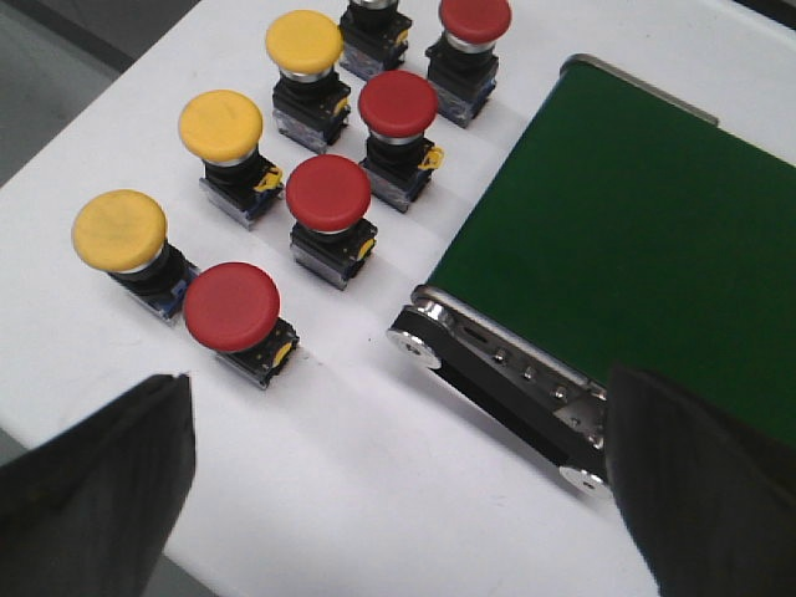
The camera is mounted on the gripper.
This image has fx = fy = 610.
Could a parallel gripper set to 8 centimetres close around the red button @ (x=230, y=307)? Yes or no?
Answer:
Yes
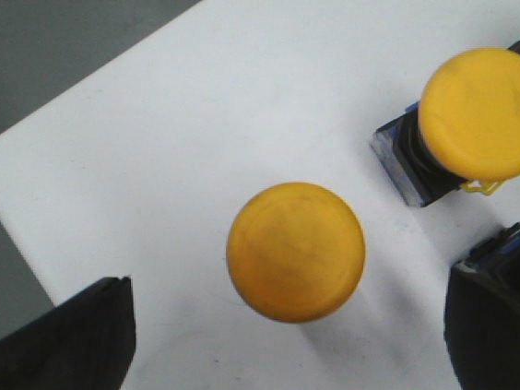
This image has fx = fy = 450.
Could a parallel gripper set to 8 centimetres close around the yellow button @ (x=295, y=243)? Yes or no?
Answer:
Yes
